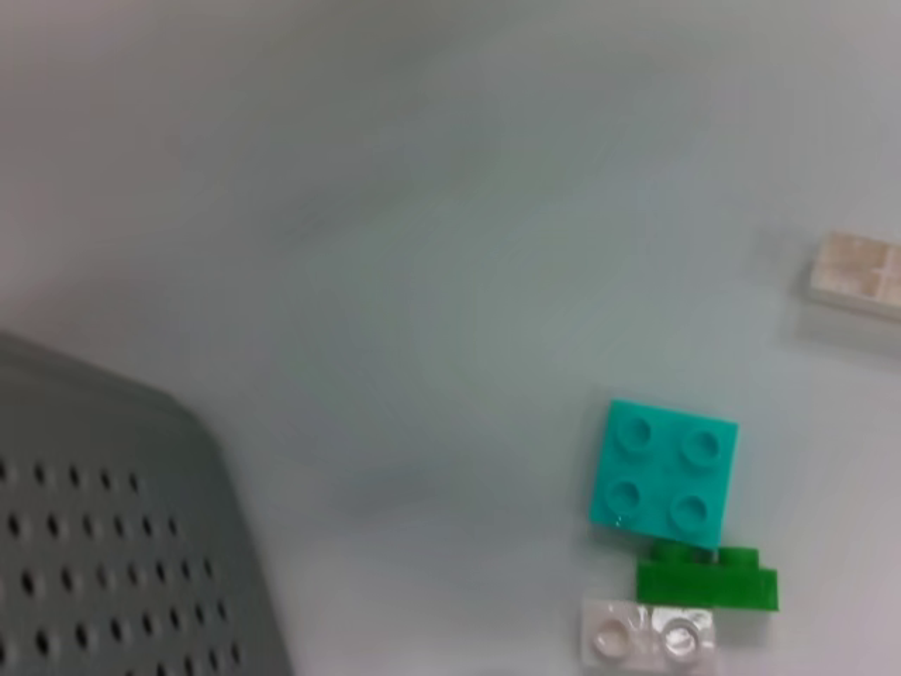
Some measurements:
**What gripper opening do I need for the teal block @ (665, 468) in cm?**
3.0 cm

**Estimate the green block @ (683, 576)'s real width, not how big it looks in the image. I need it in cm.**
1.3 cm

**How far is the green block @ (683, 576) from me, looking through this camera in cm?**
19.8 cm

